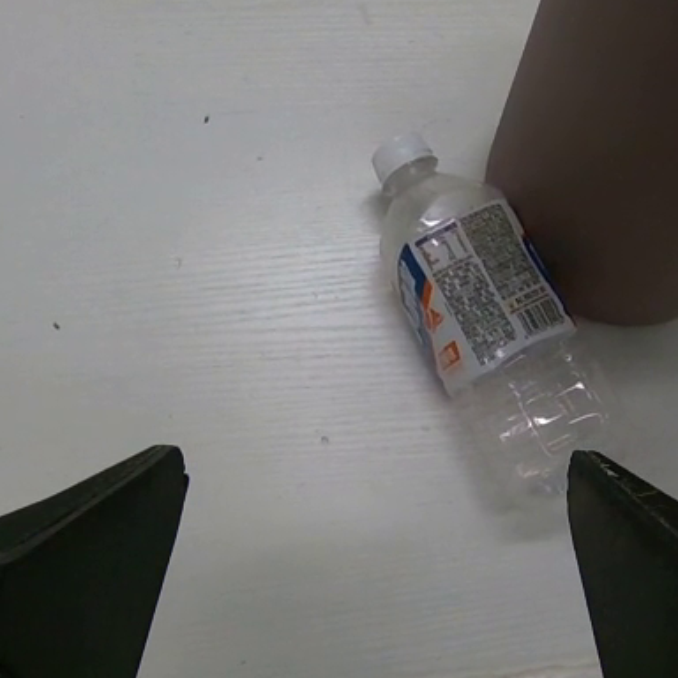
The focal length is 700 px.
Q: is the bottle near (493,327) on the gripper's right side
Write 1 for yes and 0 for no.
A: 1
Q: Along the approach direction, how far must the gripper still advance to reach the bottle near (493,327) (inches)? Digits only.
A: 5.5
